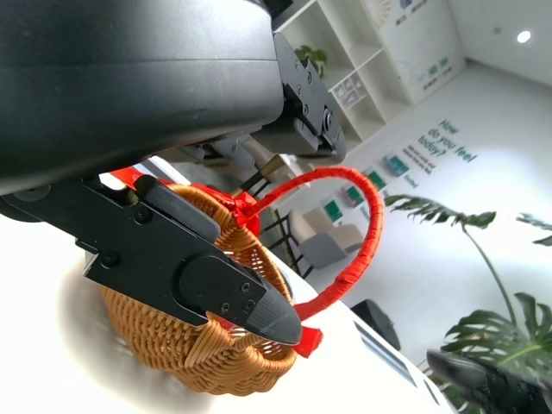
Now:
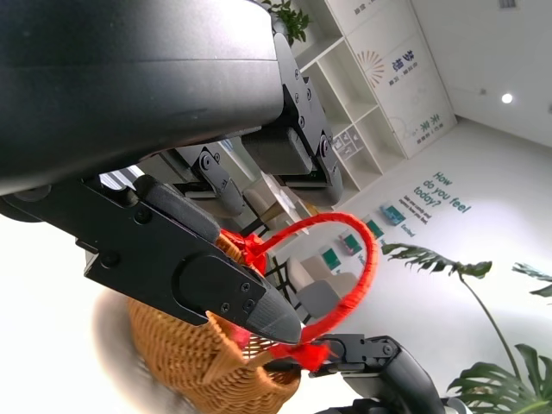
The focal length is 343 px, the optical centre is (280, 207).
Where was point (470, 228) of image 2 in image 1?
[475, 178]
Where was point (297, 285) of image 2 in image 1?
[299, 237]
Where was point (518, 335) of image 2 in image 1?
[518, 283]
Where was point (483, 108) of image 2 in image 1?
[496, 49]
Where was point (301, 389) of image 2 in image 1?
hidden
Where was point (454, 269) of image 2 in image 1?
[457, 220]
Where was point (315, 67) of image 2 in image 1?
[315, 6]
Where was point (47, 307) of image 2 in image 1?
[0, 287]
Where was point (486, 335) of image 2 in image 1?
[485, 283]
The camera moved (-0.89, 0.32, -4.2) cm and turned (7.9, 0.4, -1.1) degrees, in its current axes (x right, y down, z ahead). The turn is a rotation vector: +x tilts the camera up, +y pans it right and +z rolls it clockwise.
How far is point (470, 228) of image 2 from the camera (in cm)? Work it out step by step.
Same point in image 1: (475, 178)
Lens distortion: small
With the camera's turn undone = (475, 178) rotated by (-7.9, -0.4, 1.1) degrees = (472, 229)
Parallax in x = 472 - 470 = 2 px, too small to triangulate
Estimated depth ~ 297.3 cm
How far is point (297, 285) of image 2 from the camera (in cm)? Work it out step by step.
Same point in image 1: (299, 237)
Lens distortion: small
With the camera's turn undone = (299, 237) rotated by (-7.9, -0.4, 1.1) degrees = (296, 286)
Parallax in x = 296 - 297 = -1 px, too small to triangulate
Estimated depth ~ 289.8 cm
